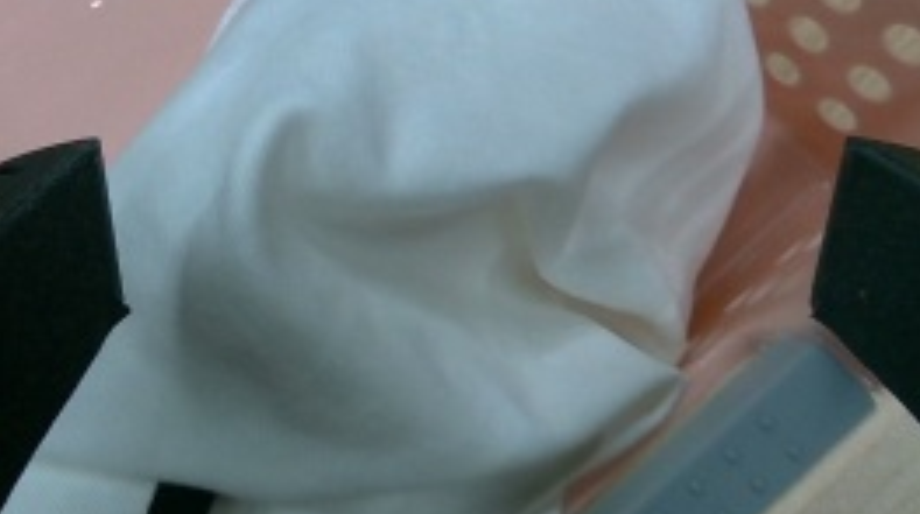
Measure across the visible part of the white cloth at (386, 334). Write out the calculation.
True size ≈ 8.6 cm
Opposite edges: (118, 157), (588, 467)
Size in the image = √((588 − 118)² + (467 − 157)²) = 563 px
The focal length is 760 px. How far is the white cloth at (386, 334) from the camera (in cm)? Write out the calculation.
Distance = focal length × true size / size in the image = 760 × 8.6 / 563 = 11.6 cm
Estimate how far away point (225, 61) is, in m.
0.114
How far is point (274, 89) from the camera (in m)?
0.104
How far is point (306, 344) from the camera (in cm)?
10.4
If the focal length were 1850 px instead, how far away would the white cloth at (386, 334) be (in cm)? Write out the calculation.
Distance = focal length × true size / size in the image = 1850 × 8.6 / 563 = 28.3 cm
